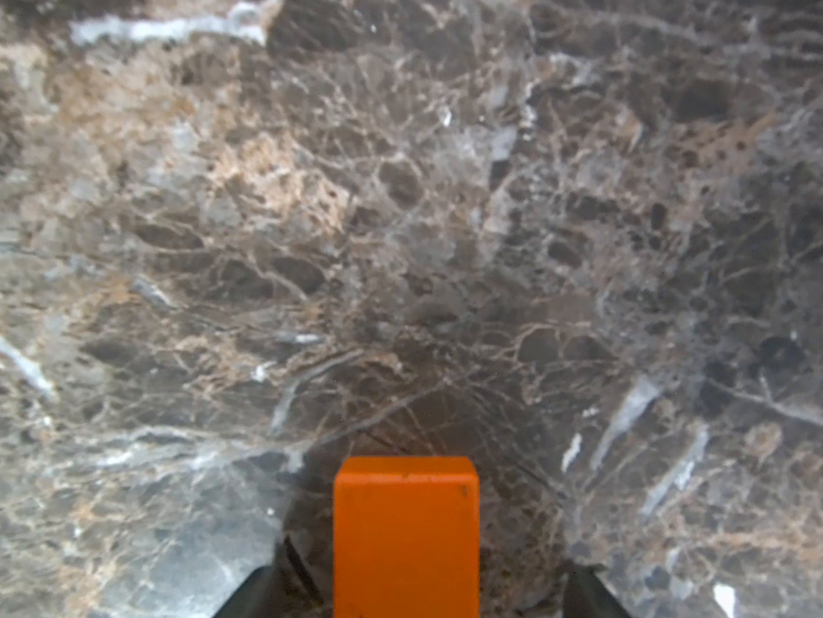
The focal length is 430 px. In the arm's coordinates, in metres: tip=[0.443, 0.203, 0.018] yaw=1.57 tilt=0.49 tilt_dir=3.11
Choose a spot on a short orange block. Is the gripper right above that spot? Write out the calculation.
Short orange block: pixel (404, 580)
Where the gripper would land: (419, 588)
Error right in the picture: about -0.003 m
Error up in the picture: about 0.008 m
Picture right, in the arm's axes = (cos(yaw), sin(yaw)) = (cos(1.57), sin(1.57)) = (0.001, 1.000)
Picture up, in the arm's axes = (-sin(yaw), cos(yaw)) = (-1.000, 0.001)
Move = error right * picture right + error up * picture up = -0.003 * (0.001, 1.000) + 0.008 * (-1.000, 0.001) = (-0.008, -0.003) m
Goal = tip + move = (0.443, 0.203) + (-0.008, -0.003) = (0.435, 0.200) m
Distance to move = sqrt((-0.008)^2 + (-0.003)^2) = 0.009 m
Lined up (within 0.02 m)? 0.009 < 0.02, so yes
